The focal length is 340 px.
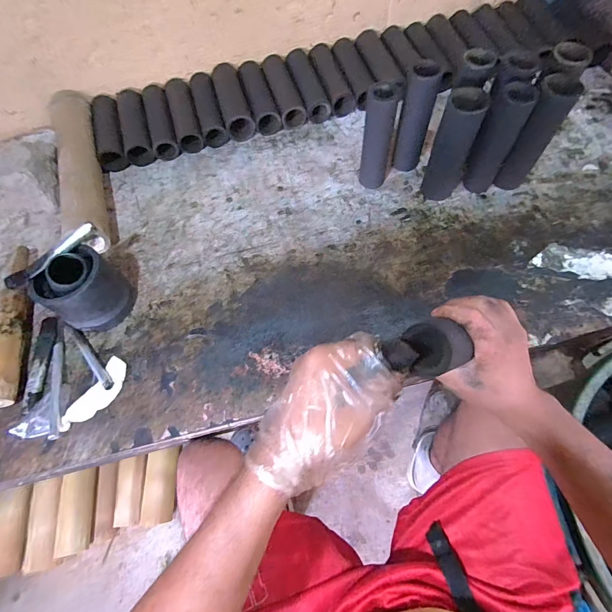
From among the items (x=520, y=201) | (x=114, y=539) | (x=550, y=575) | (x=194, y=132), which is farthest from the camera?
(x=114, y=539)

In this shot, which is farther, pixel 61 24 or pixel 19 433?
pixel 61 24

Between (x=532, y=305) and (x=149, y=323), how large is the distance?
0.608 meters

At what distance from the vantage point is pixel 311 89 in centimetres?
71.5

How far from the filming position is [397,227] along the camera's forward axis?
0.612m

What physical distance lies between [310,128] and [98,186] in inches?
17.11

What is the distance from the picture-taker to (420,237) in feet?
1.968

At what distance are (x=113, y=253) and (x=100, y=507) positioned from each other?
0.663 metres

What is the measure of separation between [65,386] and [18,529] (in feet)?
1.967

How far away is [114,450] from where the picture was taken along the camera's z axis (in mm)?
473

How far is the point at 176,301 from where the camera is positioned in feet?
1.884

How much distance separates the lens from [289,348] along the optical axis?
527 mm

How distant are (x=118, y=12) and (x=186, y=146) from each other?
0.820 ft

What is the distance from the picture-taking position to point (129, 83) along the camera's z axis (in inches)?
29.10

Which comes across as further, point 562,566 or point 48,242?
point 48,242

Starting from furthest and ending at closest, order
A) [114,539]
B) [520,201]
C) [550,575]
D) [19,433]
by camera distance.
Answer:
[114,539] → [520,201] → [19,433] → [550,575]

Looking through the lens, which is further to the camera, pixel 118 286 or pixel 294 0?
pixel 294 0

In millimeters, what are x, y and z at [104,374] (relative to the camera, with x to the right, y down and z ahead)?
(-303, 102, 516)

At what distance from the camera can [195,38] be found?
700 mm

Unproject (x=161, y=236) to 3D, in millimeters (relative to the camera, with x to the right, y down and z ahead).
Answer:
(-269, -130, 640)

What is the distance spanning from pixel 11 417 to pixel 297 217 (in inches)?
21.65

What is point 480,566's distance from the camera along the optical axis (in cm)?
42.6

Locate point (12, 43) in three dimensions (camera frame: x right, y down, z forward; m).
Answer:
(-0.556, -0.497, 0.648)
